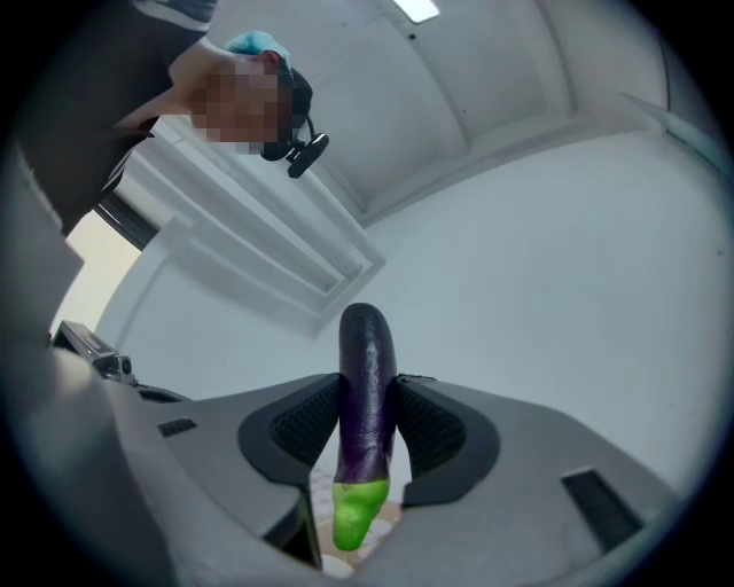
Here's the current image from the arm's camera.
Relative to the camera, is the spot at column 391, row 263 farther off than the spot at column 352, row 424?

Yep

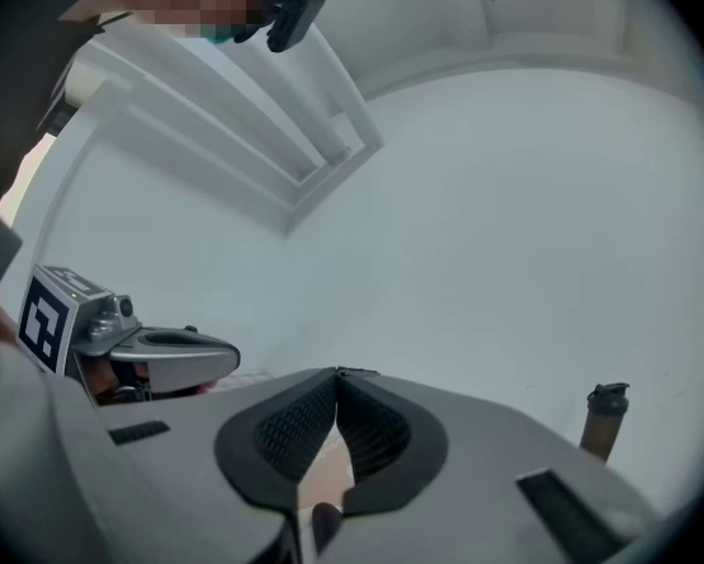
Relative to the camera, is the spot at column 275, row 150 farther off than the spot at column 508, row 342?

Yep

